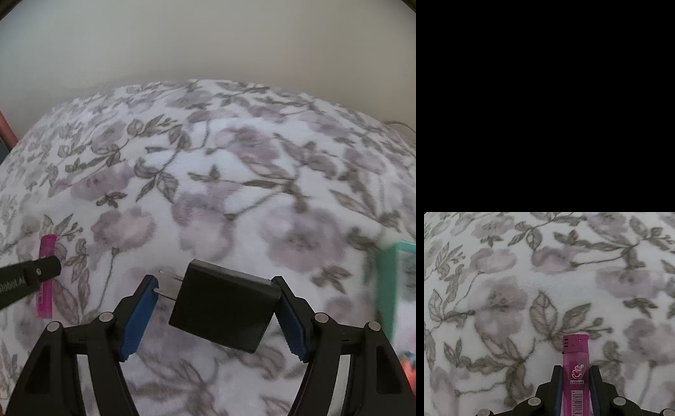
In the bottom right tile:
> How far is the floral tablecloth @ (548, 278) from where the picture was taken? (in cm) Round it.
15 centimetres.
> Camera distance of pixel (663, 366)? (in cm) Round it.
12 centimetres.
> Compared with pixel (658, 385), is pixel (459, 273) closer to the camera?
No.
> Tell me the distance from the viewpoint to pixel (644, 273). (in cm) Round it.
14 centimetres.
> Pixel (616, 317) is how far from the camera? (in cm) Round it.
14 centimetres.
